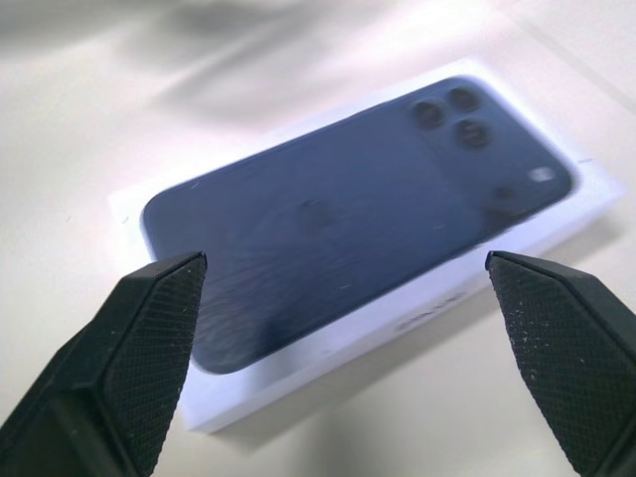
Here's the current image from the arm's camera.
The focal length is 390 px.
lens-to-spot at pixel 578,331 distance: 0.068 m
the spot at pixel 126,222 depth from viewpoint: 0.147 m
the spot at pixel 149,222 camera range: 0.143 m
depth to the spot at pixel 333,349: 0.125 m
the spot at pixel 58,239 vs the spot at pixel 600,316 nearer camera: The spot at pixel 600,316
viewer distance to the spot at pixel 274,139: 0.163 m
